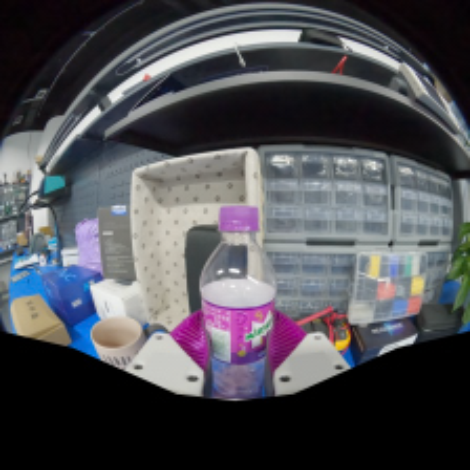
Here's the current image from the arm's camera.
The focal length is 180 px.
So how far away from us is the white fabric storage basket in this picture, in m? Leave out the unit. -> 0.373
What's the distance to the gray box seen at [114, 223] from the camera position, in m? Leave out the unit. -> 0.379
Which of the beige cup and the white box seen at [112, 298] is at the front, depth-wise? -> beige cup
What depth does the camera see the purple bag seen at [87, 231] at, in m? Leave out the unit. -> 0.416
